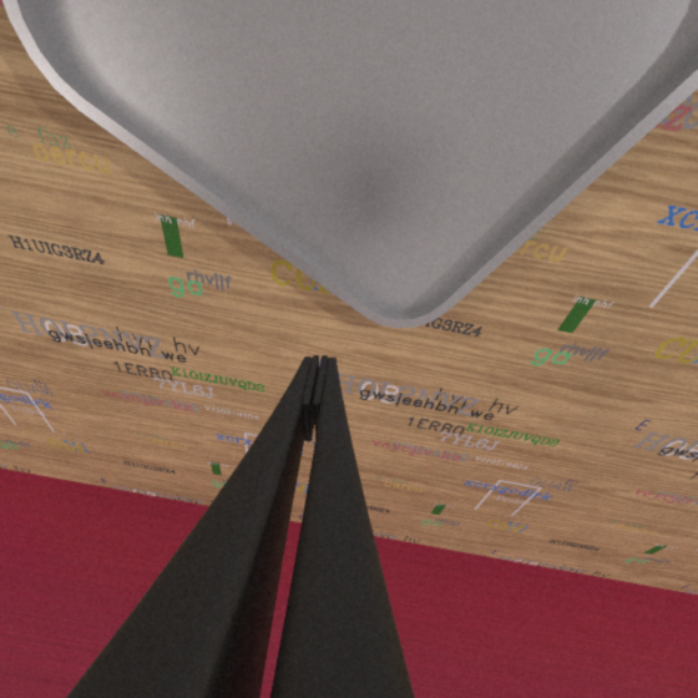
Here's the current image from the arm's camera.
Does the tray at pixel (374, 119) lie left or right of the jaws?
right
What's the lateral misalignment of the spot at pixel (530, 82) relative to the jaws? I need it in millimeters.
right: 96
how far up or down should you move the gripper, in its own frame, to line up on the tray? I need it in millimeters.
up: 91
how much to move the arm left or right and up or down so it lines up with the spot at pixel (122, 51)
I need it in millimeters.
left: 106, up: 120
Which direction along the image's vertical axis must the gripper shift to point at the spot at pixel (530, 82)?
up
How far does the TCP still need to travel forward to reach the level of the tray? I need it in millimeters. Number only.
106
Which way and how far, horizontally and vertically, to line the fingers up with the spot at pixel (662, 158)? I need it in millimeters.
right: 174, up: 72
